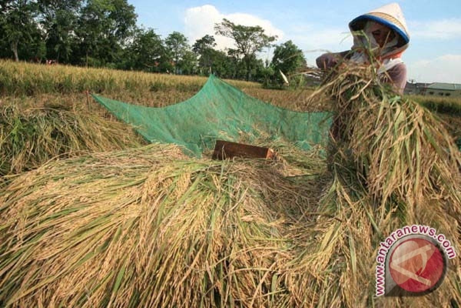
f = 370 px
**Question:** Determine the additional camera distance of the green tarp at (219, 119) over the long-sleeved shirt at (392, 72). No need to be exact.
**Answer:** Roughly 9 feet farther from the camera.

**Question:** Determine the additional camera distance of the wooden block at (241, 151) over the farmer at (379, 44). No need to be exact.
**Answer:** Roughly 2 feet farther from the camera.

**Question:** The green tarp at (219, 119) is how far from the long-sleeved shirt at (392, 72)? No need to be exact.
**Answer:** roughly 10 feet

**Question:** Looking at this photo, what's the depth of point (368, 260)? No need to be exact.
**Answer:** That's 5 feet.

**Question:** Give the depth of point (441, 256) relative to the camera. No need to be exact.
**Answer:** Roughly 5 feet.

